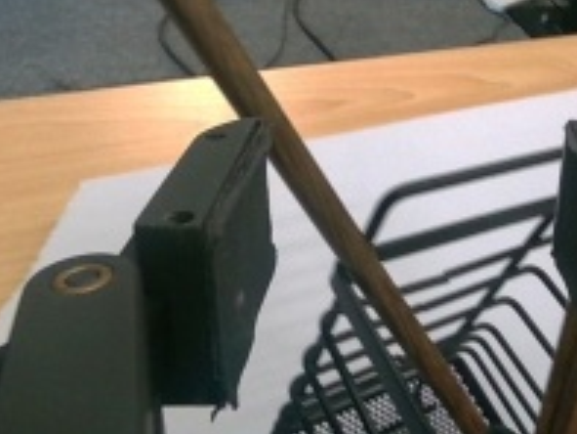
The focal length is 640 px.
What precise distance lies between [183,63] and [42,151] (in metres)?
1.08

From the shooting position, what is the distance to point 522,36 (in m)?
1.68

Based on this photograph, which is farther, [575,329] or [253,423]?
[253,423]

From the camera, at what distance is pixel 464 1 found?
175.2 centimetres

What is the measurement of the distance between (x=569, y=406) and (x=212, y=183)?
10.7 cm

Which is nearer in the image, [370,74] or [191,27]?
[191,27]

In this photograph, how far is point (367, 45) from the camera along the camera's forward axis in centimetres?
153.5

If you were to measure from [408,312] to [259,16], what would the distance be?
1.50 meters

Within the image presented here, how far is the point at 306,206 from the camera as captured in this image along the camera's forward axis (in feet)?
0.34

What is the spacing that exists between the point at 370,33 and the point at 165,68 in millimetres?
530

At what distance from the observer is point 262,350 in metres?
0.26

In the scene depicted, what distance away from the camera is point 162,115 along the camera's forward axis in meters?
0.36

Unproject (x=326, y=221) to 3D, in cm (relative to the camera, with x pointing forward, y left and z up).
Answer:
(10.8, -0.7, -0.1)

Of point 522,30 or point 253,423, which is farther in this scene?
point 522,30

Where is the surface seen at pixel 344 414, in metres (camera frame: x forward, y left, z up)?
(0.231, -0.021, -0.071)

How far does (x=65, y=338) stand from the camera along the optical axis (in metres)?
0.07

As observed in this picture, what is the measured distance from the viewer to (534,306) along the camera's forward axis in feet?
0.96

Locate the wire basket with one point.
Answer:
(399, 414)
